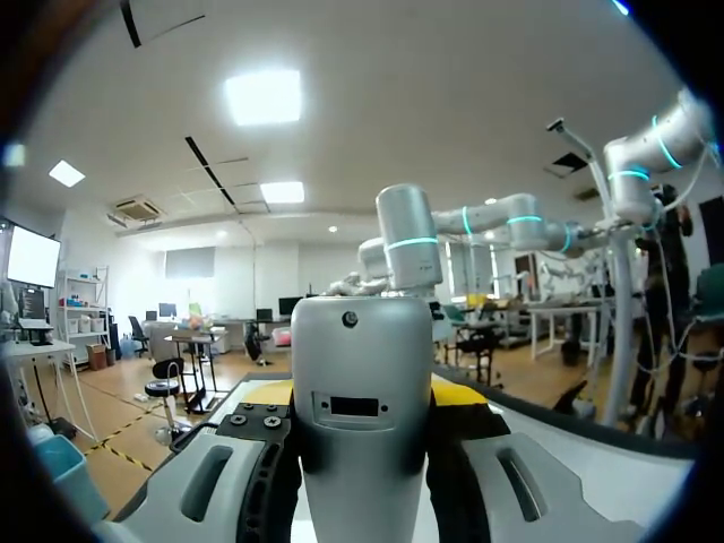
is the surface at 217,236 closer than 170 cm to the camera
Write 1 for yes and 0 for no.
0
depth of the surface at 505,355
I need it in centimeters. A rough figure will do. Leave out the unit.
309
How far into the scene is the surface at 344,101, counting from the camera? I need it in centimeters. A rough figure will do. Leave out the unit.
161
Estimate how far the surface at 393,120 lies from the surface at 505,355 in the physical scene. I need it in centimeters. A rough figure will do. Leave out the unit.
345
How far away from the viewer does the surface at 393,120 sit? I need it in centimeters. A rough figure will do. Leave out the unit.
190
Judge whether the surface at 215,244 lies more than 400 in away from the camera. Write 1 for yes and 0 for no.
0
